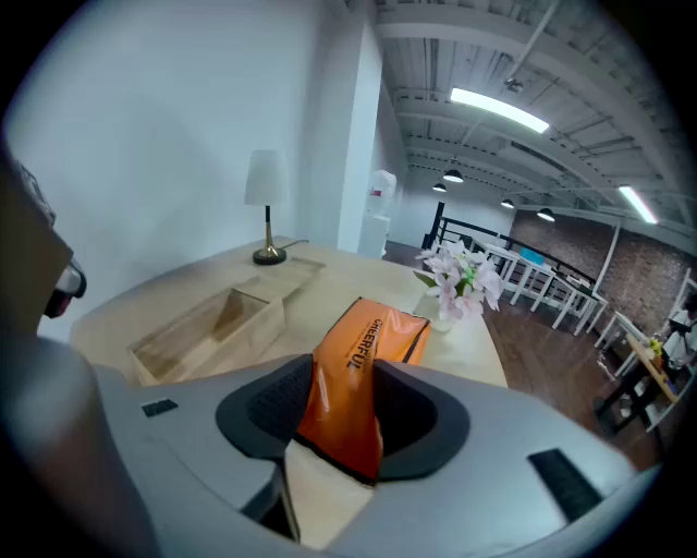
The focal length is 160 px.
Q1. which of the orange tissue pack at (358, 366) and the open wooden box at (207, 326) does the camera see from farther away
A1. The open wooden box

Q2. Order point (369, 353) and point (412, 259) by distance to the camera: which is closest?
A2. Point (369, 353)

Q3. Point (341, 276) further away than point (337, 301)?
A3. Yep

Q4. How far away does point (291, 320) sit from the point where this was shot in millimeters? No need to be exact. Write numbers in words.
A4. Three hundred thirty-seven millimetres

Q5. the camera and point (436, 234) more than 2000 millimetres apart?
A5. Yep

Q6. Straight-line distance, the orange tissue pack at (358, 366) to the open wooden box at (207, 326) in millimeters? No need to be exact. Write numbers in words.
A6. Two hundred ninety-seven millimetres

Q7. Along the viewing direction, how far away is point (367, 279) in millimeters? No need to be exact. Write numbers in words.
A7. Five hundred forty-eight millimetres

